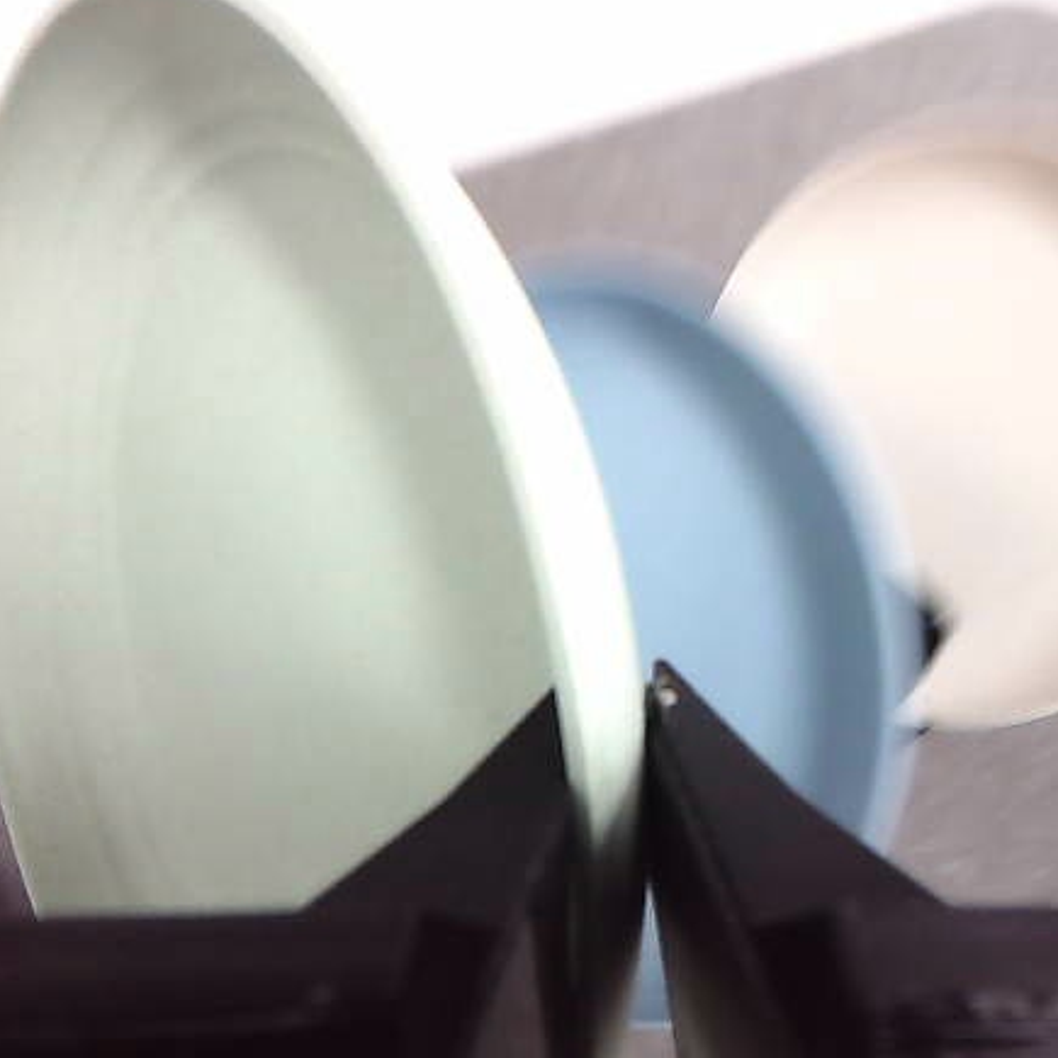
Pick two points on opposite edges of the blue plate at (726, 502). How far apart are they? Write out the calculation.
Actual size: about 16.1 cm
Edges: (567, 275), (891, 824)
Apparent size = sqrt((891 - 567)^2 + (824 - 275)^2) = 637 px
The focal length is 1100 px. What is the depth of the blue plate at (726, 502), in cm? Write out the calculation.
Distance = focal length * actual size / apparent size = 1100 * 16.1 / 637 = 27.8 cm
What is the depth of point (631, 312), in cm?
29.8
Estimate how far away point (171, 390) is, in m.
0.197
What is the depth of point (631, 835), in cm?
10.5
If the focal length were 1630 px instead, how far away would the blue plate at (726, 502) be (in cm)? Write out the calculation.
Distance = focal length * actual size / apparent size = 1630 * 16.1 / 637 = 41.2 cm
